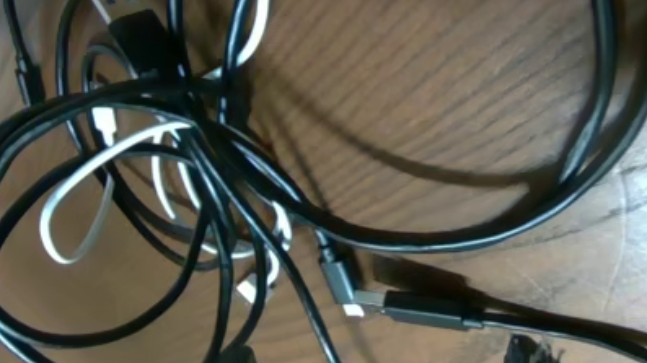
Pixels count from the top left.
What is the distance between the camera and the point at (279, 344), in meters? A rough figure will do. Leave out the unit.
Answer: 0.26
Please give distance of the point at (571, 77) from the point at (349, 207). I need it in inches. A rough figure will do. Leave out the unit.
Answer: 3
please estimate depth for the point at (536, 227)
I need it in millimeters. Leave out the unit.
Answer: 142
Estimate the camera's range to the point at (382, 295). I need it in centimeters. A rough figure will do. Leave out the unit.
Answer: 19
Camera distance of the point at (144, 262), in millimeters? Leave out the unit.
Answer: 304
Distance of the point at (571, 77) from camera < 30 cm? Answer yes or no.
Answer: Yes
